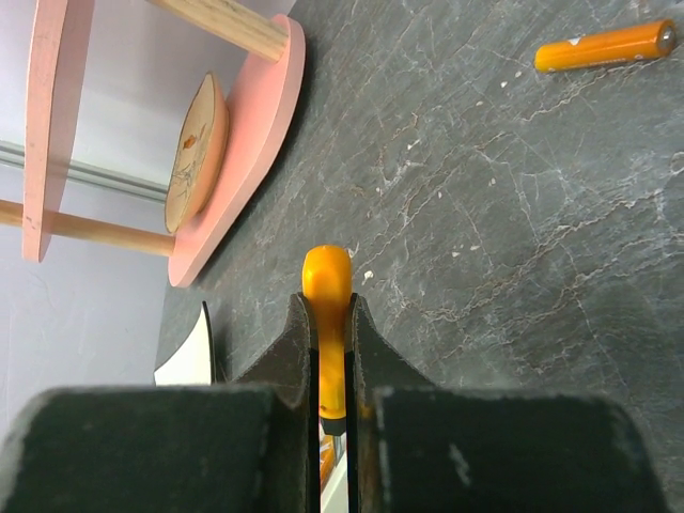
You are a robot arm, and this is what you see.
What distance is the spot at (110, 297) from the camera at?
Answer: 76.6 cm.
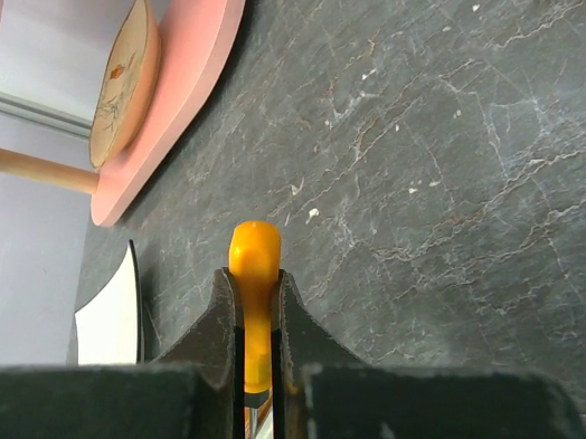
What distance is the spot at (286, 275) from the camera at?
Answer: 14.3 cm.
